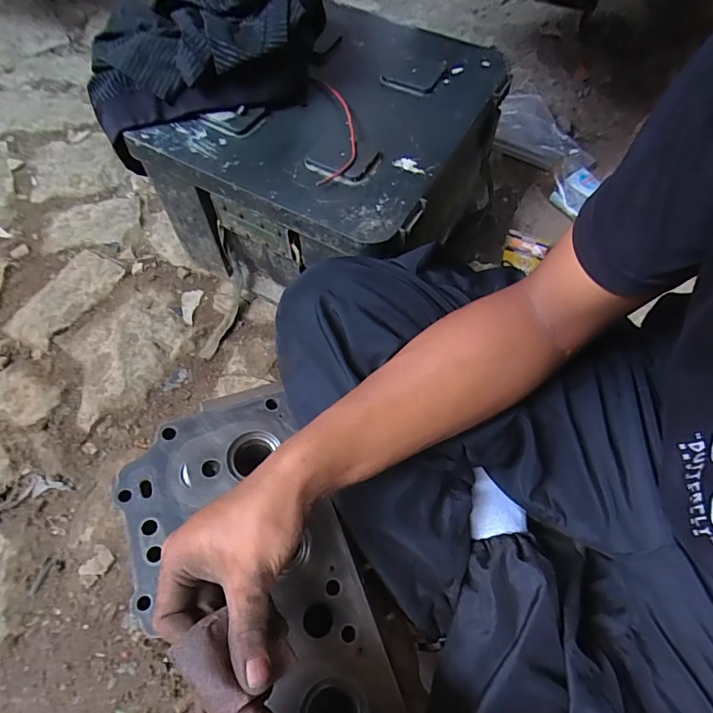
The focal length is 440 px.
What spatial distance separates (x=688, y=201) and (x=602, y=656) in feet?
1.109

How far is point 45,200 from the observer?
0.778 meters

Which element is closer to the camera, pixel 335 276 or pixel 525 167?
pixel 335 276

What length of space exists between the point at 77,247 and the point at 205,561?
25.88 inches

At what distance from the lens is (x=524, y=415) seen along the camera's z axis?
1.260 feet

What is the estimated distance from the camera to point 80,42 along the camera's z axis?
97.7 centimetres

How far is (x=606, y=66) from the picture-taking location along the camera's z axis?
0.968m

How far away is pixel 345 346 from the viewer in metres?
0.378

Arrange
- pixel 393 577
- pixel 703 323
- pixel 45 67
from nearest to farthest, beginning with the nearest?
pixel 703 323 < pixel 393 577 < pixel 45 67

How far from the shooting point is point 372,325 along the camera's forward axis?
0.379m

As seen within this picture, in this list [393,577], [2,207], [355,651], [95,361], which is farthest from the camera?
[2,207]

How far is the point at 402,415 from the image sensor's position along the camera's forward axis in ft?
1.061

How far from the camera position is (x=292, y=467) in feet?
0.956

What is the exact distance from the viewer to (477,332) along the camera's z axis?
0.342 meters

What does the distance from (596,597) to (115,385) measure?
61.6cm

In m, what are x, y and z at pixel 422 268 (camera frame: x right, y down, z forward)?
(0.064, -0.083, 0.421)

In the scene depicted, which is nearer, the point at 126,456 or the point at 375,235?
the point at 375,235

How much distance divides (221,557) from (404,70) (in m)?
0.574

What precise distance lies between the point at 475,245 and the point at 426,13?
764 mm

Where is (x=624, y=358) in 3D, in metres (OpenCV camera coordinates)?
(0.253, 0.003, 0.413)

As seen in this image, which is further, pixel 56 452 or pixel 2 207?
pixel 2 207

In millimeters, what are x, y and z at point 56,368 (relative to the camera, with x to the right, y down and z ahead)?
(-421, 18, 614)

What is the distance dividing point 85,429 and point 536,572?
0.554 metres
